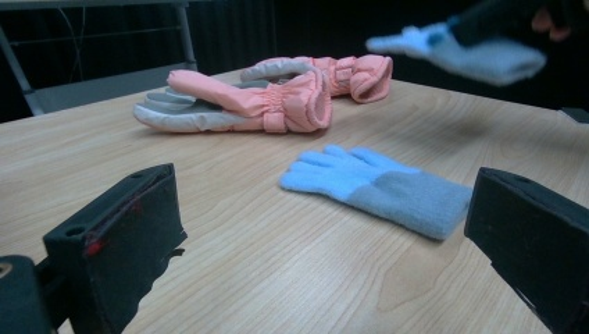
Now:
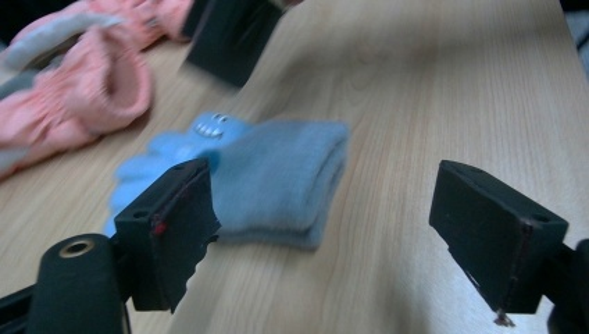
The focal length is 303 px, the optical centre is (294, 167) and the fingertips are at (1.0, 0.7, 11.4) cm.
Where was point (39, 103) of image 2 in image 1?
[269, 96]
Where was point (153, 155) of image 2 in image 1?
[327, 154]
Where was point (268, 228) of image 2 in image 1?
[404, 221]
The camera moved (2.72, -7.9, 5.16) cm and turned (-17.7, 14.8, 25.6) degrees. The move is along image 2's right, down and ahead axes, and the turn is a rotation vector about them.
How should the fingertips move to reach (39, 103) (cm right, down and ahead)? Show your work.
In image 1: (269, 96)
Lens distortion: small
Corrected for the turn = (269, 96) rotated by (17.7, -14.8, -25.6) degrees = (121, 21)
Parallax in x = 121 - 39 = 82 px
Pixels from centre = 121 - 294 = -173 px
Depth = (focal length * move right - pixels from centre * move ahead) / parallax = (303 * 2.72 - (-173) * 5.16) / 82 = (824.16 - (-892.68)) / 82 = 1716.84 / 82 = 20.9 cm
Right of the camera ≈ -17.8 cm
Down from the camera ≈ -4.5 cm
Offset = (right, down, depth) - fingertips = (-17.8, -4.5, 20.9) - (1.0, 0.7, 11.4) = (-18.8, -5.2, 9.5) cm
Would the fingertips close on that exact spot? no
